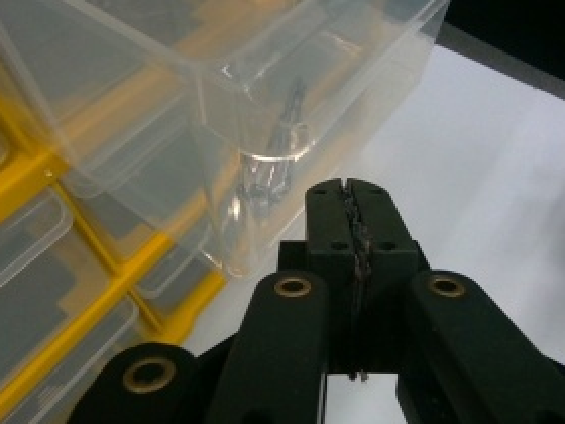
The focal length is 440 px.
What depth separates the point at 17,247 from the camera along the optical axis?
154 millimetres

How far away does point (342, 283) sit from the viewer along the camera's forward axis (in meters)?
0.084

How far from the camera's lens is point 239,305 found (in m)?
0.347

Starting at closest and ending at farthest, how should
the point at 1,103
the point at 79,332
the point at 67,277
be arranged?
the point at 1,103 < the point at 67,277 < the point at 79,332

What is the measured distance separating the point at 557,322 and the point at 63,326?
34.9 cm

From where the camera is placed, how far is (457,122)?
0.452 m

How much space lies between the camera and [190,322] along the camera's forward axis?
1.047 feet

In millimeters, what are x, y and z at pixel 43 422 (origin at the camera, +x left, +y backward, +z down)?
(132, -250, 117)

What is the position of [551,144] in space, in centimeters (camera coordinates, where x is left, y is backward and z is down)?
(-27.9, -43.8, -7.0)

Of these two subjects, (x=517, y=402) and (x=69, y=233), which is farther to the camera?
(x=69, y=233)

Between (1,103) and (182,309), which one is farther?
(182,309)

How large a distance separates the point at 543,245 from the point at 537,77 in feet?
3.823

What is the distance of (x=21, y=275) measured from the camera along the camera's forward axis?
173 mm

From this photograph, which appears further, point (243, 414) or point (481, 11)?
point (481, 11)

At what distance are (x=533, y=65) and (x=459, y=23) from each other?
273 mm

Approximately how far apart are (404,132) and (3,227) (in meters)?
0.376

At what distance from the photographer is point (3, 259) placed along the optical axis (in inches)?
5.96

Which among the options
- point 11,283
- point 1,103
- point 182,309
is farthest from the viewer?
point 182,309

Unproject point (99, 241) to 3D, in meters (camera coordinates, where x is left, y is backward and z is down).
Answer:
(0.083, -0.202, 0.013)

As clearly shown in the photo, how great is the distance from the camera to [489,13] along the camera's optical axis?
4.278 ft

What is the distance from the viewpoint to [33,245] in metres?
0.157

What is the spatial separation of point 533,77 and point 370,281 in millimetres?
1493

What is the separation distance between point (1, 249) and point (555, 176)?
451 mm
